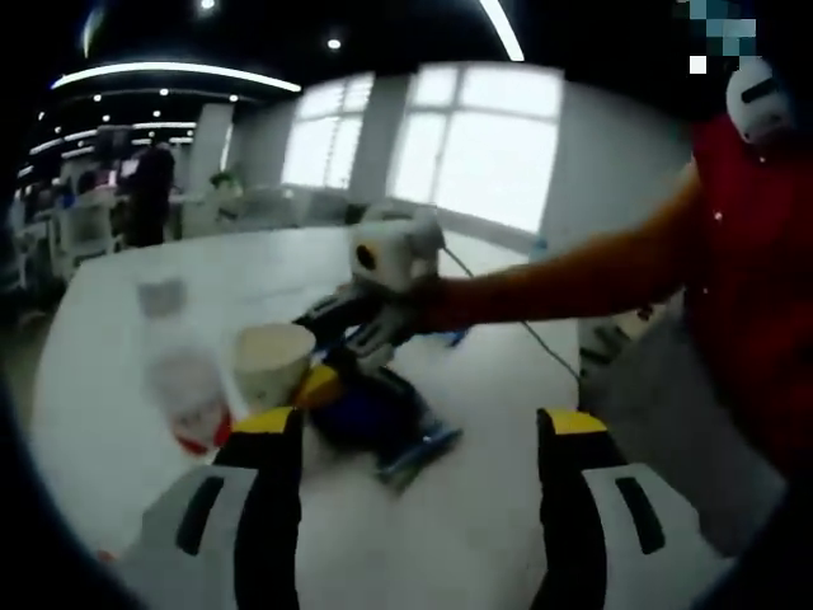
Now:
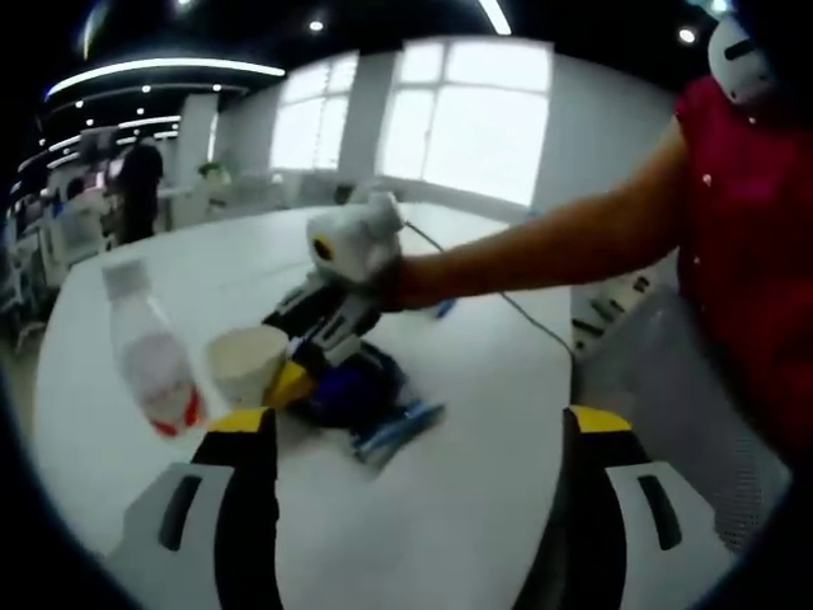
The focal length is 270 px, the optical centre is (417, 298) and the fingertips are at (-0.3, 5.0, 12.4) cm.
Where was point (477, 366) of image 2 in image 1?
[492, 393]
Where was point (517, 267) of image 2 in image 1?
[544, 296]
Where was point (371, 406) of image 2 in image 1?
[394, 429]
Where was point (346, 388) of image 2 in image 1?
[369, 409]
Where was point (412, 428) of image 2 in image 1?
[431, 452]
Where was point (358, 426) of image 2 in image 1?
[382, 449]
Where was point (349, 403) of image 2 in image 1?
[373, 424]
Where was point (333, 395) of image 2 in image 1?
[357, 415]
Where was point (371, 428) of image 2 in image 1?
[395, 453]
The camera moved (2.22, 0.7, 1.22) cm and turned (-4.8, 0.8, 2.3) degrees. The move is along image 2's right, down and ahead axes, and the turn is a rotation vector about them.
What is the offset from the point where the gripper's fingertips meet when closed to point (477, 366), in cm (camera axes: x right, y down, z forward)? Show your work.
Match in image 1: (492, 393)
Lens distortion: too large to triangulate
Estimated depth ≈ 34.4 cm
Right of the camera ≈ 7.9 cm
Down from the camera ≈ 9.0 cm
Offset = (right, down, depth) - fingertips = (7.9, 9.0, 34.4) - (-0.3, 5.0, 12.4) = (8.2, 4.0, 22.0) cm
Between the fingers? no
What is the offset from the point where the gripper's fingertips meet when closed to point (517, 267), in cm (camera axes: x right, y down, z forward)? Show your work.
Match in image 1: (544, 296)
Lens distortion: too large to triangulate
Estimated depth ≈ 23.5 cm
Right of the camera ≈ 9.2 cm
Down from the camera ≈ -2.9 cm
Offset = (right, down, depth) - fingertips = (9.2, -2.9, 23.5) - (-0.3, 5.0, 12.4) = (9.5, -7.9, 11.1) cm
Between the fingers? no
